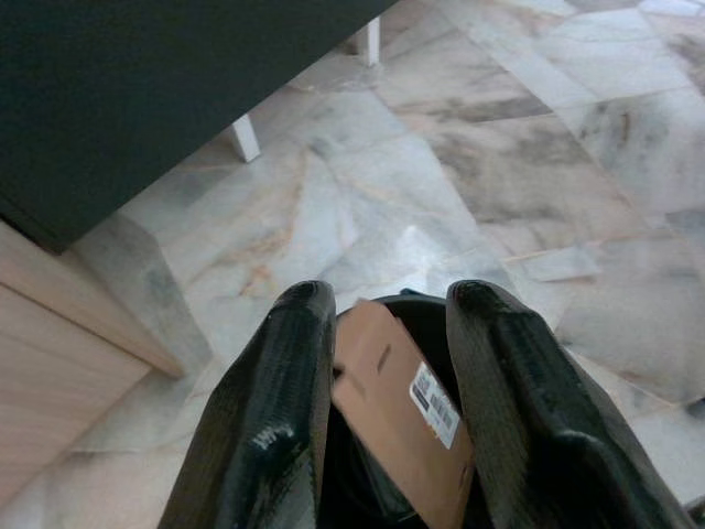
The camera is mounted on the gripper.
Measured point to point, the white console leg @ (243, 139) and the surface at (588, 251) are 72.6 cm apart.
The distance from the camera to the white console leg @ (243, 139) is 93.1 cm.
The range from the camera to the surface at (676, 374) is 75.7 cm.
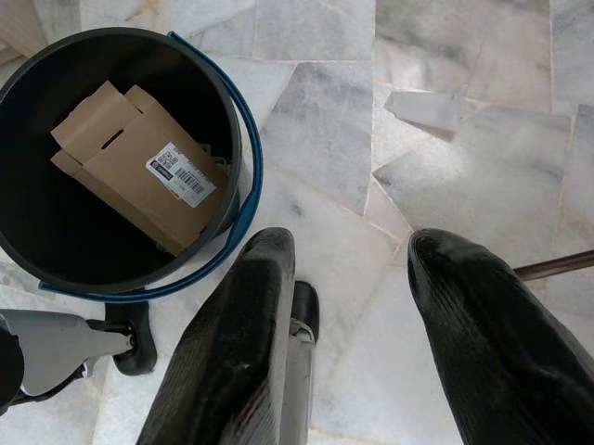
Measured point to point, the surface at (14, 254) and the surface at (434, 70) are 69.0 cm apart.
The distance from the camera to the surface at (50, 162) is 49.6 cm.
The range from the camera to the surface at (20, 174) is 45.4 cm.
